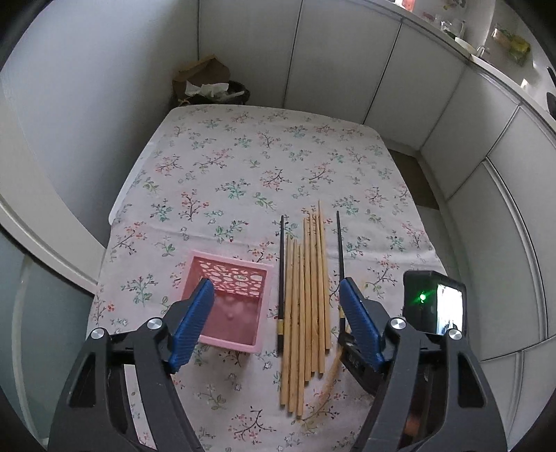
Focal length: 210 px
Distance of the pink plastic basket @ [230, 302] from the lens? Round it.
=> about 25 cm
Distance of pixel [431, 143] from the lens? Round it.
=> about 88 cm
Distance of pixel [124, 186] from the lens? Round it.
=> about 33 cm
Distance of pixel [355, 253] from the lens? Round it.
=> about 32 cm
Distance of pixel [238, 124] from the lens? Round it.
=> about 45 cm
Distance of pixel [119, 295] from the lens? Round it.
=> about 23 cm
